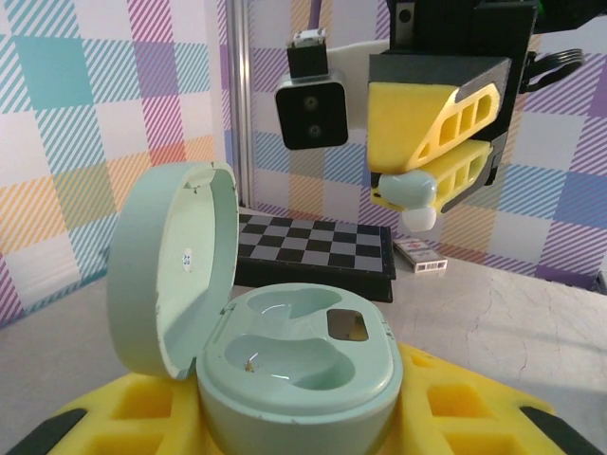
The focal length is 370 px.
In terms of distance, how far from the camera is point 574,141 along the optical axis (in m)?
0.591

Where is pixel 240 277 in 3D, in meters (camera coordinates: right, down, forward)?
(-0.088, 0.074, 0.570)

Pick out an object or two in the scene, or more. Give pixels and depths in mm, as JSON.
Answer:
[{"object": "mint earbud", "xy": [408, 192], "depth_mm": 135}, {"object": "case", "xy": [294, 366], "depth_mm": 69}]

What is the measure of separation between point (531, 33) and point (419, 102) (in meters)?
0.065

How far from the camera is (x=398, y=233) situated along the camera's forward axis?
79.0 cm

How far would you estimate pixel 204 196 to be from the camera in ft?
0.302

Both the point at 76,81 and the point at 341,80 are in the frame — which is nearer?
the point at 341,80

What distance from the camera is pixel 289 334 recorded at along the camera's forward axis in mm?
76

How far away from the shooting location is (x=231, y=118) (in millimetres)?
847

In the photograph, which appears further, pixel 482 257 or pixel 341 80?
pixel 482 257

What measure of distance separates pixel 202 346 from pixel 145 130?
652 millimetres

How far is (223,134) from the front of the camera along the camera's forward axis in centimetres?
83.8

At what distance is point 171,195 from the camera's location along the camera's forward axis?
0.189ft

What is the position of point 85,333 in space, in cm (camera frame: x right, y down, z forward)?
(-27.1, 13.3, 47.0)

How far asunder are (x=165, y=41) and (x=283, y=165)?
0.347 meters

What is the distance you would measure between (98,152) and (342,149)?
1.501 ft

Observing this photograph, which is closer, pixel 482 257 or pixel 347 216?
pixel 482 257

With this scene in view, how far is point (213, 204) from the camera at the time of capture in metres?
0.098
